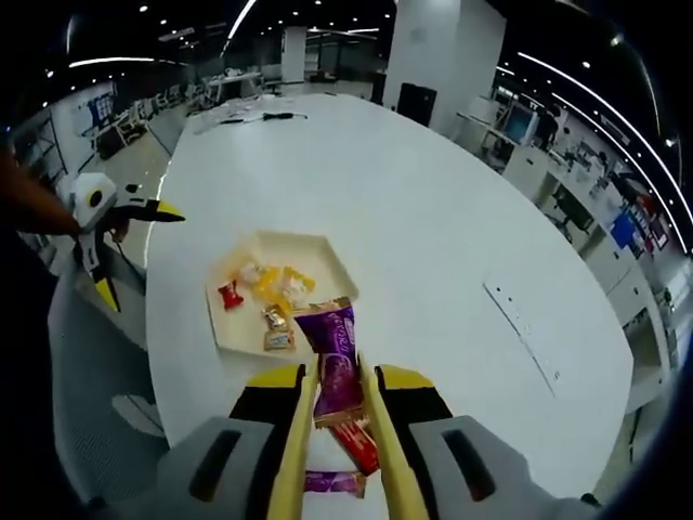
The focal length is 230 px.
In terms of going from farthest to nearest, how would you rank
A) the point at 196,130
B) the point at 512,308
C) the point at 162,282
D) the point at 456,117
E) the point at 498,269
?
the point at 456,117 > the point at 196,130 > the point at 498,269 > the point at 512,308 > the point at 162,282

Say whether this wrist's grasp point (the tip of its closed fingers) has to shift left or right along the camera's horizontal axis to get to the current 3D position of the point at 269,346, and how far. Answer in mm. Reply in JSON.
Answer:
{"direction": "left", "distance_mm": 104}

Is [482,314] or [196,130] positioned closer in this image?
[482,314]

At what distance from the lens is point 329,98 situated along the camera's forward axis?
1253 millimetres

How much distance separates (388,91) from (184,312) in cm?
328.0

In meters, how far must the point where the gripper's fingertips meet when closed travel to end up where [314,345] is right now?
0.031

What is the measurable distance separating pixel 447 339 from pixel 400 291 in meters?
0.108

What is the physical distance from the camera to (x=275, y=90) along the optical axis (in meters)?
4.005

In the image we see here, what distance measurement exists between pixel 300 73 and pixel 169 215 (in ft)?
20.742

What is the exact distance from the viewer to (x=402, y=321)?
32.2 centimetres

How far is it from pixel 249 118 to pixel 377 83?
2788 mm

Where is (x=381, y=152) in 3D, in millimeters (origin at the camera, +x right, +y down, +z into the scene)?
(130, -372, 680)

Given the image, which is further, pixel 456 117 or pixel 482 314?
pixel 456 117

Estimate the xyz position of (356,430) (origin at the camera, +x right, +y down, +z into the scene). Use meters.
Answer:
(0.017, 0.189, 0.211)

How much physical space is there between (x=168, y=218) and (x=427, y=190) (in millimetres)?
583

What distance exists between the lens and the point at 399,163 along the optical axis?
25.27 inches

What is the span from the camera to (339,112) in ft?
3.246

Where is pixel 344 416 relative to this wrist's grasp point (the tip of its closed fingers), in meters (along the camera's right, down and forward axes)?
(-0.010, 0.027, -0.023)

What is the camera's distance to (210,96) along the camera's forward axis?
131.94 inches

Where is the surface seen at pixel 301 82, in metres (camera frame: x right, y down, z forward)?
(-1.052, -4.739, 4.488)

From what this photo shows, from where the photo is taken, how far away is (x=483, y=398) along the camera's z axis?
0.247 metres

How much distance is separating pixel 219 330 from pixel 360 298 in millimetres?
206

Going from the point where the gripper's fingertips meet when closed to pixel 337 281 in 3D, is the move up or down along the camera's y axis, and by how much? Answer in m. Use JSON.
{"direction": "up", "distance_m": 0.032}

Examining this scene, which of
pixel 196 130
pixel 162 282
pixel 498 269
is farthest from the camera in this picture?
pixel 196 130

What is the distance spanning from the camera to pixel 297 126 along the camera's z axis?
2.601ft

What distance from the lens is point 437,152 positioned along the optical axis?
30.03 inches

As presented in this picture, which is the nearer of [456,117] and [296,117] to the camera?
[296,117]
